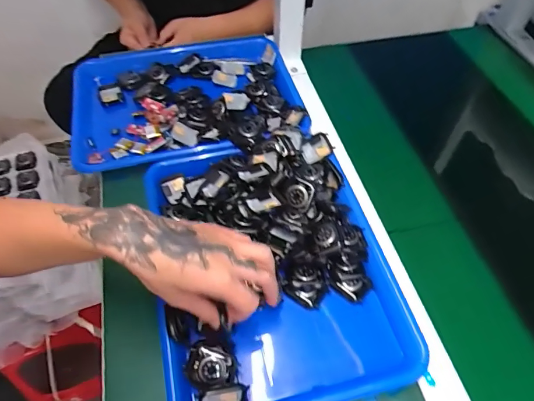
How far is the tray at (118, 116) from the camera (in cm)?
64.7
